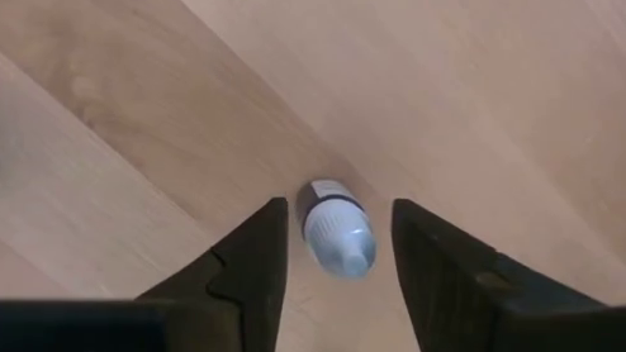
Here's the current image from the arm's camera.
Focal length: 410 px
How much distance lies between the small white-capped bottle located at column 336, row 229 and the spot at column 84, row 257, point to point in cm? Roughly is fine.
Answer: 8 cm
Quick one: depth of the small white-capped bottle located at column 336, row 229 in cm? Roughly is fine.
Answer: 11 cm
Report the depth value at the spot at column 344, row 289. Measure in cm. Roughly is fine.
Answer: 15 cm
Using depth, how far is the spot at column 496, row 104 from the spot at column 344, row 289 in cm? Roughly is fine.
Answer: 8 cm
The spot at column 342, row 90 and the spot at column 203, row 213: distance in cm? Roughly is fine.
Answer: 6 cm
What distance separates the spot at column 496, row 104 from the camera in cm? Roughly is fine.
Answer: 14 cm
